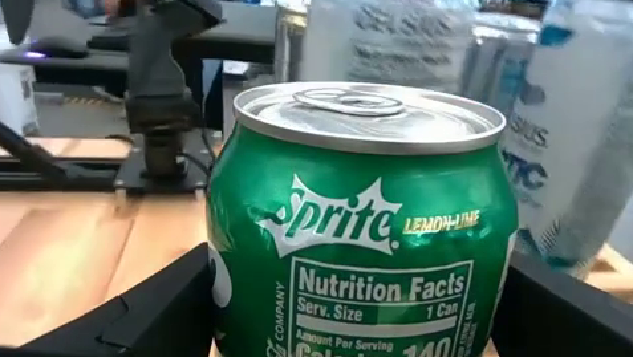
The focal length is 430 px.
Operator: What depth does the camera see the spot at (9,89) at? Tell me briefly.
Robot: About 2.385 meters.
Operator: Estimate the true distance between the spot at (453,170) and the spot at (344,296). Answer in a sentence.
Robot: My estimate is 0.028 meters.
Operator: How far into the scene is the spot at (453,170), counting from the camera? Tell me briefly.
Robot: About 0.072 meters.
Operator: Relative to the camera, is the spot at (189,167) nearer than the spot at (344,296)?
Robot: Nope.
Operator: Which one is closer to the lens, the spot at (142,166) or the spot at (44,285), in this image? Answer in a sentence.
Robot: The spot at (44,285) is nearer.
